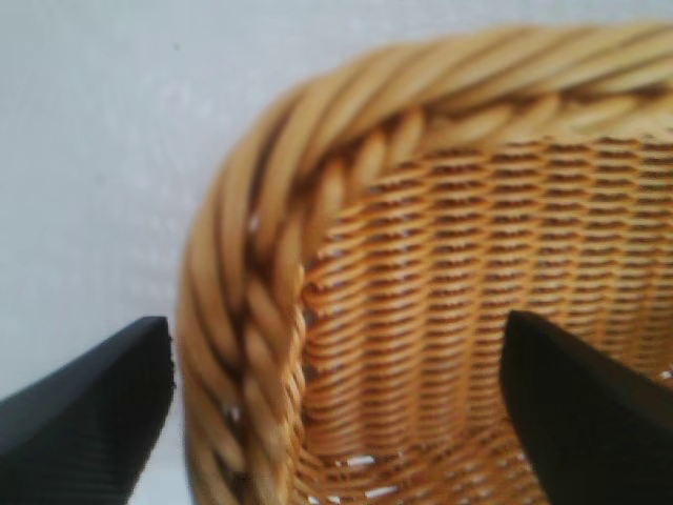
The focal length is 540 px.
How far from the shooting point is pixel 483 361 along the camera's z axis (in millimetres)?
209

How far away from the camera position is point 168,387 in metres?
0.122

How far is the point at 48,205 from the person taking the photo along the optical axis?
0.152 meters

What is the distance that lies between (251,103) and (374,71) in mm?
38

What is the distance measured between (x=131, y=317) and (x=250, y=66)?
0.086 metres

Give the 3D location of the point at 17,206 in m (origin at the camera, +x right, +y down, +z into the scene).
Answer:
(-0.088, -0.008, 0.149)

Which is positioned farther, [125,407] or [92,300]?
[92,300]

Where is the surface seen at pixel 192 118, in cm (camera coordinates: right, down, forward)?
(-4.3, -3.4, 15.6)

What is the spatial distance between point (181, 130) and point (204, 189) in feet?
0.062

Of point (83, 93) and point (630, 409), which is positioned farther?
point (83, 93)

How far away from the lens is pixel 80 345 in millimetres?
171

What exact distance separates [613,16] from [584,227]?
0.076m

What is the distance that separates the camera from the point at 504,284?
198mm

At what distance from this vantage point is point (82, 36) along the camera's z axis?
0.139 metres

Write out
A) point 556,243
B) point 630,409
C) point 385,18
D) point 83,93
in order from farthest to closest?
point 556,243 > point 385,18 > point 83,93 > point 630,409

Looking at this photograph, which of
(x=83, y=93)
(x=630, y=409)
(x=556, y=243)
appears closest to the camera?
(x=630, y=409)

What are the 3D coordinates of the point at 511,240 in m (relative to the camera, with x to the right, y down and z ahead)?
(0.060, 0.001, 0.192)

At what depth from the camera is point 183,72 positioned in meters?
0.150

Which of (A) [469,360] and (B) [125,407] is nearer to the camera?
(B) [125,407]

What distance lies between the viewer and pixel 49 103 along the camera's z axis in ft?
0.467

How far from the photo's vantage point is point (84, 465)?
85 millimetres

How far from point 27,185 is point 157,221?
35 mm

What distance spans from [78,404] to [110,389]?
1.1 cm
